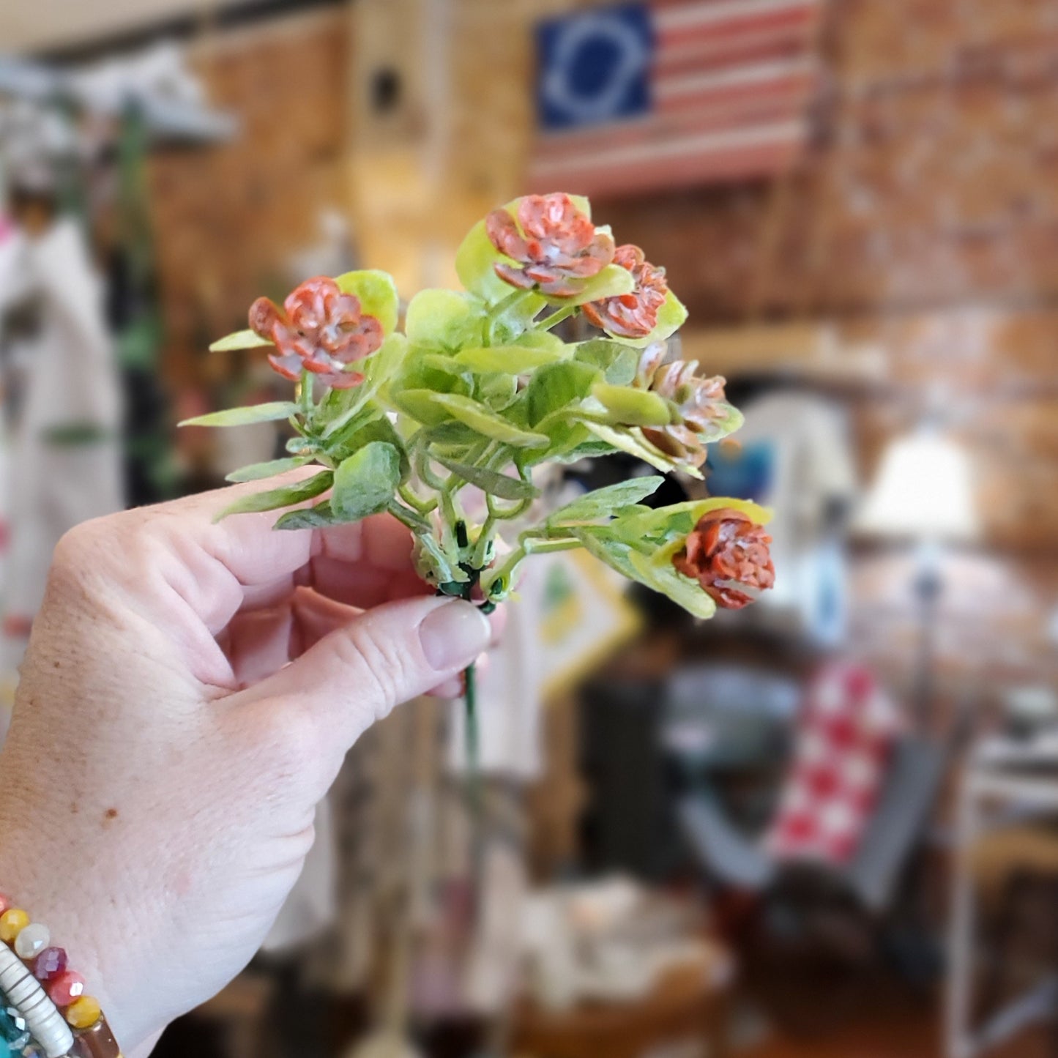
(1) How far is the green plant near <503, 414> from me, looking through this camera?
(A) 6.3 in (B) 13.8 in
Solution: (B) 13.8 in
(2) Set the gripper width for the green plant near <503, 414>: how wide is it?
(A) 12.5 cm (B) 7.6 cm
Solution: (A) 12.5 cm
